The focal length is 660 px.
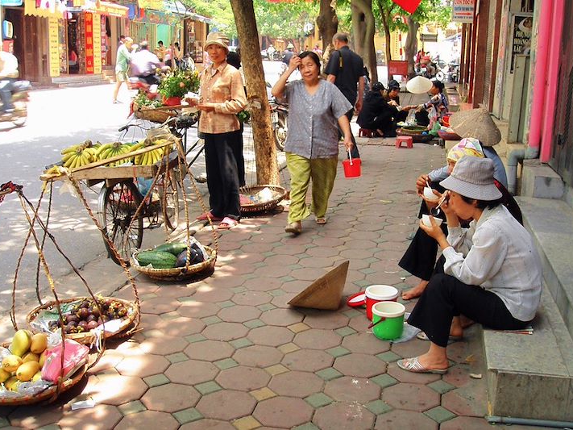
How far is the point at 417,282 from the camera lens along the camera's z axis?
502 cm

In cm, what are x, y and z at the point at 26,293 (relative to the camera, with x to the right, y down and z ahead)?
(-200, 60, 507)

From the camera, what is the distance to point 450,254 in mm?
3510

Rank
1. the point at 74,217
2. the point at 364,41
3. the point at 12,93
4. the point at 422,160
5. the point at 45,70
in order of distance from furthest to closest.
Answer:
the point at 45,70 > the point at 364,41 > the point at 12,93 > the point at 422,160 > the point at 74,217

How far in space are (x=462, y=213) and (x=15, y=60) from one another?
41.0ft

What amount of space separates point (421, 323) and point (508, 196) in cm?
95

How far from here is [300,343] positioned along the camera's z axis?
4.05 metres

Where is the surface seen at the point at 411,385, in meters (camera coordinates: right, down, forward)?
(0.66, 0.90, 3.54)

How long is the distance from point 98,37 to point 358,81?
22.5 meters

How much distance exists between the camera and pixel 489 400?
3.26 metres

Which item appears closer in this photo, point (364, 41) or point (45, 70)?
point (364, 41)

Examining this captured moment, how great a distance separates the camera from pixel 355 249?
19.3ft

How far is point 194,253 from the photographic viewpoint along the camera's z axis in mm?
5194

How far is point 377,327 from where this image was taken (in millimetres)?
4090

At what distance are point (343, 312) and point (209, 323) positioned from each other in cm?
91

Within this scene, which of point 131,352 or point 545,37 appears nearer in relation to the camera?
point 131,352

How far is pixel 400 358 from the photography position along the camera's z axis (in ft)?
12.6

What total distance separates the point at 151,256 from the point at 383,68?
54.7 m

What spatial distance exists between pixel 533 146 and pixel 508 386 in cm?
378

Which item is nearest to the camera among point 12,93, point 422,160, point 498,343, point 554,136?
point 498,343

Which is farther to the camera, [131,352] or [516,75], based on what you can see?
[516,75]

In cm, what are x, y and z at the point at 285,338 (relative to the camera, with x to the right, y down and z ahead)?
(-1, 76, 411)

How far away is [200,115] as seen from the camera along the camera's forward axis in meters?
6.75
